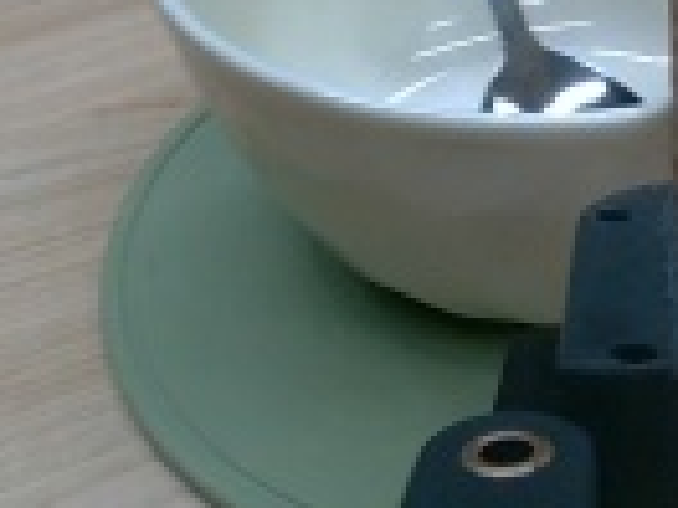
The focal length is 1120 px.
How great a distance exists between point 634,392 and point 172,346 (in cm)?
14.1

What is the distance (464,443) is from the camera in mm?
71

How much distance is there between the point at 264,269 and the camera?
0.214 metres

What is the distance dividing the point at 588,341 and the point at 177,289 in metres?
0.145

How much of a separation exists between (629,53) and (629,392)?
17.1 centimetres

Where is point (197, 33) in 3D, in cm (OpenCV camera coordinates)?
(-1.7, -2.9, 15.2)

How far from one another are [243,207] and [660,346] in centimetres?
15.9

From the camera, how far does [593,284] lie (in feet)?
0.273

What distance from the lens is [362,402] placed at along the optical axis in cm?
18.9

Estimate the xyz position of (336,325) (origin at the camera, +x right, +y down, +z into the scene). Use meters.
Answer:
(0.001, 0.012, 0.202)

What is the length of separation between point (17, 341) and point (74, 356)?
12 millimetres

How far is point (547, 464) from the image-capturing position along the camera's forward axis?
6.8 centimetres

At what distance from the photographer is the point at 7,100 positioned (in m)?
0.272

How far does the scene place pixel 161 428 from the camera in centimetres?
19.3

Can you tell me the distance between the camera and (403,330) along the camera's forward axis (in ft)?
0.651

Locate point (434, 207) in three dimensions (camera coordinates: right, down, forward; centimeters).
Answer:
(1.3, -0.6, 14.8)

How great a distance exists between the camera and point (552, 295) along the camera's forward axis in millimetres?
162

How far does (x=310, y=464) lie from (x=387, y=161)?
0.196 feet
